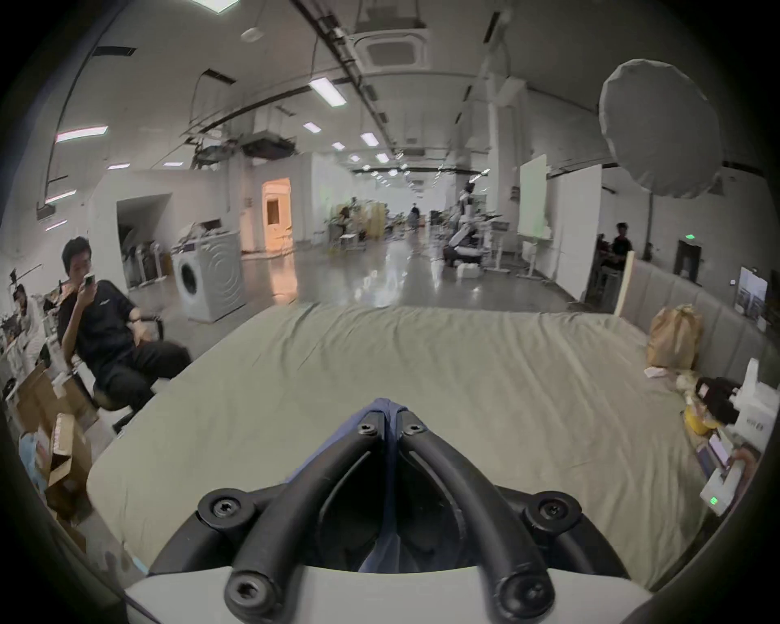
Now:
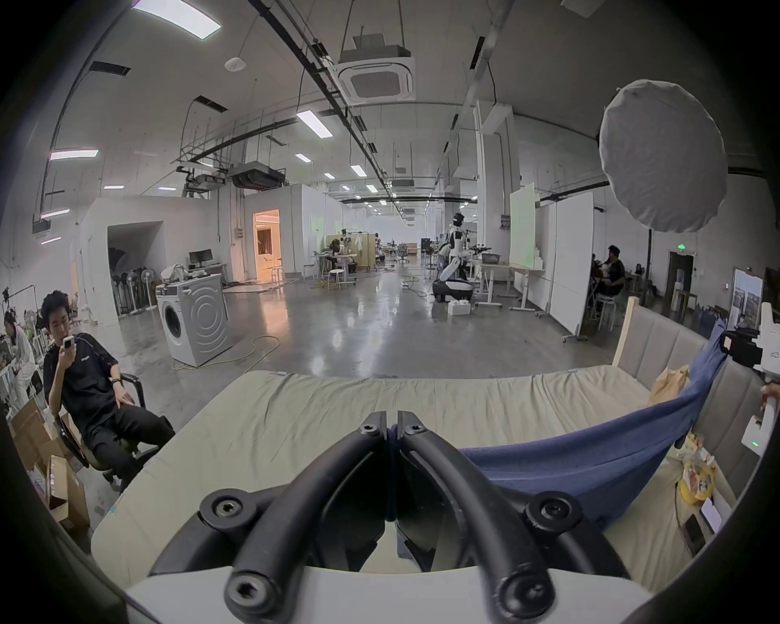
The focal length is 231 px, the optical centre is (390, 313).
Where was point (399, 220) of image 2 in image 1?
[408, 192]
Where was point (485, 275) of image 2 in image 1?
[494, 245]
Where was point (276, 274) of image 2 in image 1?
[286, 241]
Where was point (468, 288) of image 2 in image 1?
[477, 253]
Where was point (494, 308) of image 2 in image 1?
[502, 274]
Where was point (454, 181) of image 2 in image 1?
[465, 153]
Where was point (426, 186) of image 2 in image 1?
[437, 157]
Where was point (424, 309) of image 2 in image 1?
[434, 273]
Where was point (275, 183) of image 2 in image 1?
[285, 152]
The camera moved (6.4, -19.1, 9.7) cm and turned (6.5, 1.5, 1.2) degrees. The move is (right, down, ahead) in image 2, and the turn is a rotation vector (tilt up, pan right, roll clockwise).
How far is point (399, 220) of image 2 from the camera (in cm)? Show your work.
Match in image 1: (408, 192)
Lens distortion: too large to triangulate
Estimated depth ≈ 672.0 cm
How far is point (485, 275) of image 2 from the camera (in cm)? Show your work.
Match in image 1: (494, 245)
Lens distortion: too large to triangulate
Estimated depth ≈ 411.7 cm
